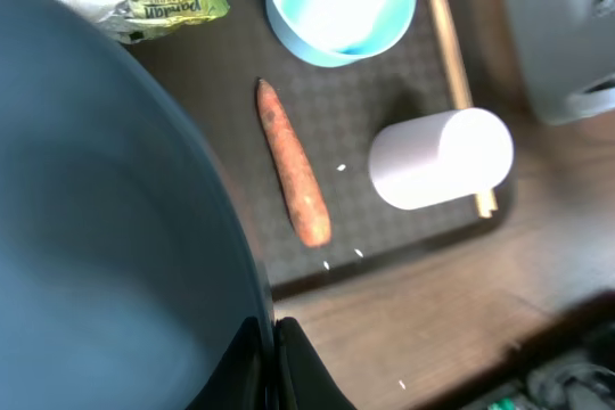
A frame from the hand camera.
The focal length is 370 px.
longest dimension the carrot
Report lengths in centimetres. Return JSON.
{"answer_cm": 13.5}
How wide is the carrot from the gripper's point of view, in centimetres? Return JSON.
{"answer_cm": 2.4}
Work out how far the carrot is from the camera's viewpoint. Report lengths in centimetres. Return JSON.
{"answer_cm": 28.1}
